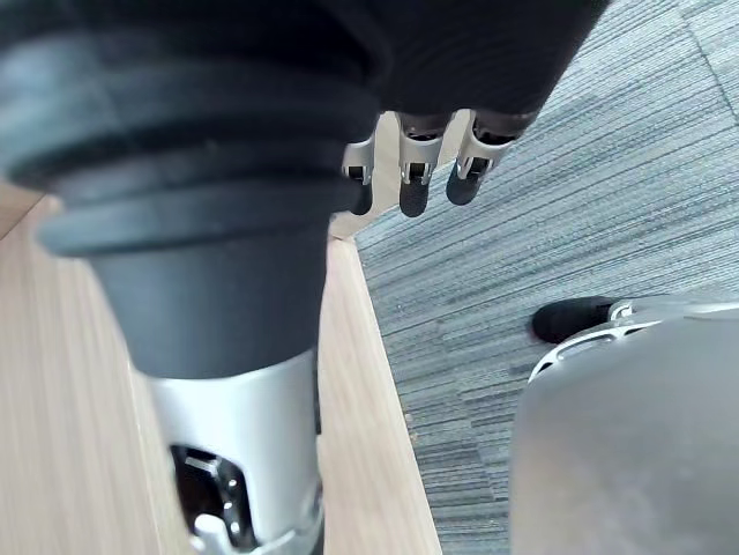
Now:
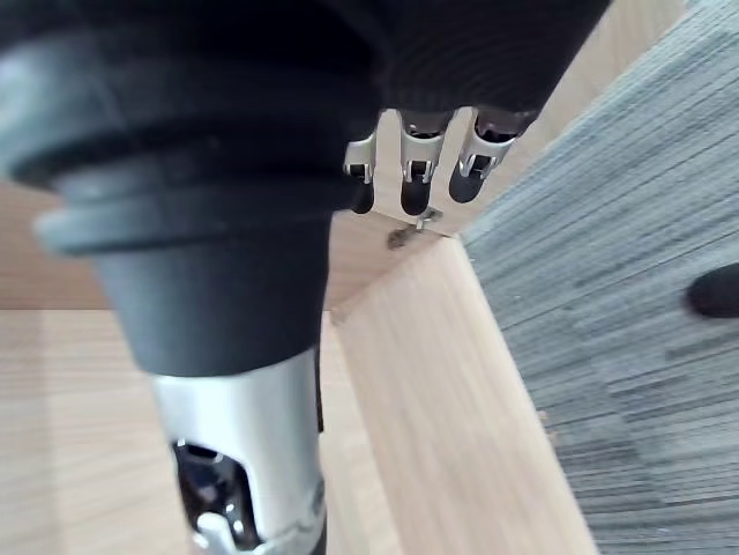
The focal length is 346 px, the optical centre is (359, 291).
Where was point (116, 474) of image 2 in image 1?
out of view
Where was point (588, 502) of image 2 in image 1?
[435, 497]
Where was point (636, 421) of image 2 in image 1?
[481, 426]
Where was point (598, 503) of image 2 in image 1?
[443, 498]
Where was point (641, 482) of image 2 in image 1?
[479, 480]
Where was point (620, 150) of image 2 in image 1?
[498, 185]
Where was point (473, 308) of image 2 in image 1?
[358, 312]
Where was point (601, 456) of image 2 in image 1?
[450, 455]
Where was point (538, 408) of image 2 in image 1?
[405, 411]
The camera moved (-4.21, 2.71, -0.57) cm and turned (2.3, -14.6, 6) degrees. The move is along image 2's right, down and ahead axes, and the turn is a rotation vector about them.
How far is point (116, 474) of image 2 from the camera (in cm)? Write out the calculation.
Same point in image 1: out of view, so can't triangulate
Estimated depth ~ 44.8 cm
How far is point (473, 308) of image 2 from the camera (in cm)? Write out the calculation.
Same point in image 1: (358, 312)
Lens distortion: small
Without the rotation = (358, 312) rotated by (-2.3, 14.6, -6) degrees = (451, 322)
Shift in x = 451 - 473 = -22 px
Pixels from centre = 451 - 359 = 92 px
Depth = (focal length * move right - pixels from centre * move ahead) / shift = (346 * (-4.21) - 92 * (-0.57)) / (-22) = (-1456.66 - (-52.44)) / (-22) = -1404.22 / (-22) = 63.8 cm
